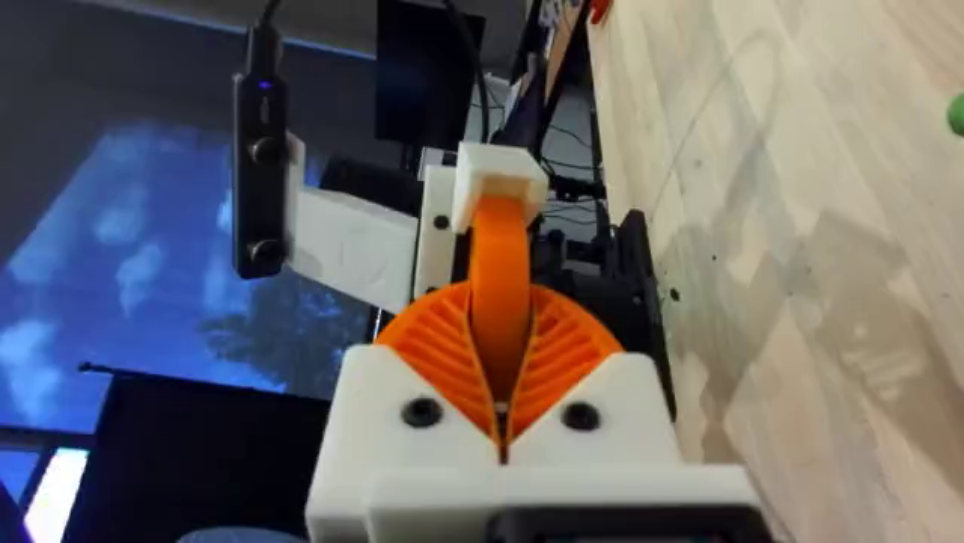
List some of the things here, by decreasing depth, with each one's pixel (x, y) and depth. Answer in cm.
- large blue screen: [128, 267]; 245.5 cm
- black monitor: [425, 77]; 190.3 cm
- black monitor: [170, 460]; 141.5 cm

